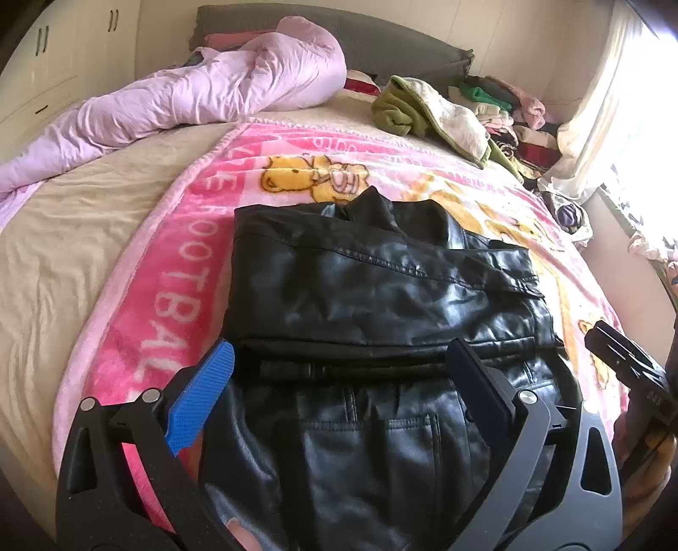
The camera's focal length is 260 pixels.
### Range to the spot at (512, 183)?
0.781 m

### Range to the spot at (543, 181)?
1.362 m

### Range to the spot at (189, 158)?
0.451 m

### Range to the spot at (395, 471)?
0.156 m

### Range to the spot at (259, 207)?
0.296 m

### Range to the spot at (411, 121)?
0.801 m

